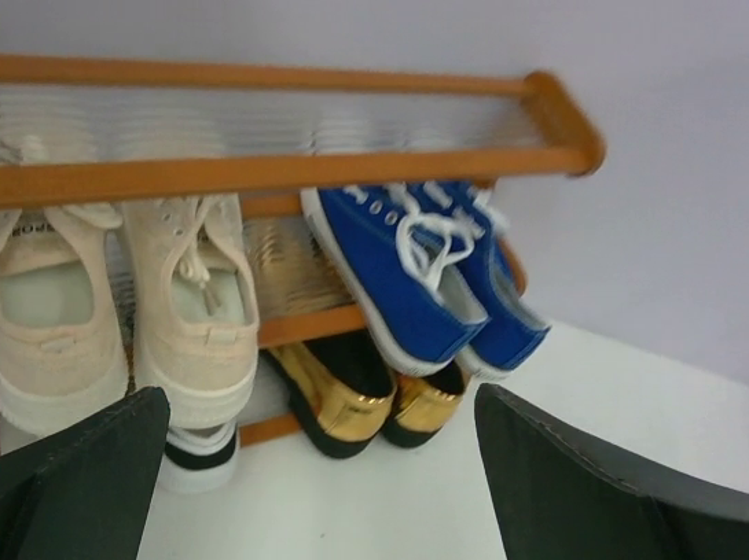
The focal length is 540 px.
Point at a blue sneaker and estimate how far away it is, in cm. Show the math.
Location: (393, 257)
Opposite edges: (352, 290), (467, 226)
Apparent size = √((467 − 352)² + (290 − 226)²) = 132 px
Real size ≈ 10.4 cm
Distance = focal length × real size / apparent size = 540 × 10.4 / 132 = 42.5 cm
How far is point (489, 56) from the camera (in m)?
0.461
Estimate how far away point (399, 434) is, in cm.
54.0
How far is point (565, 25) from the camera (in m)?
0.432
